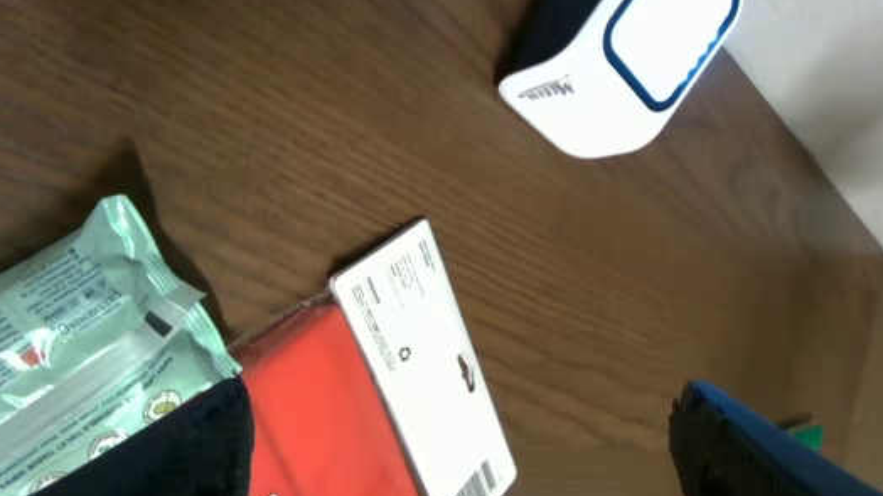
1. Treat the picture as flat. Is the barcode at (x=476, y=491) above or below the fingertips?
In the picture, the barcode at (x=476, y=491) is below the fingertips.
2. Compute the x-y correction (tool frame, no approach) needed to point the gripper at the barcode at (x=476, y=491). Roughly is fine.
Correction is 1 centimeter right and 22 centimeters down.
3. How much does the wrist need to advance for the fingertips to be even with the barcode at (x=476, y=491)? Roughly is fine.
It's 15 centimeters.
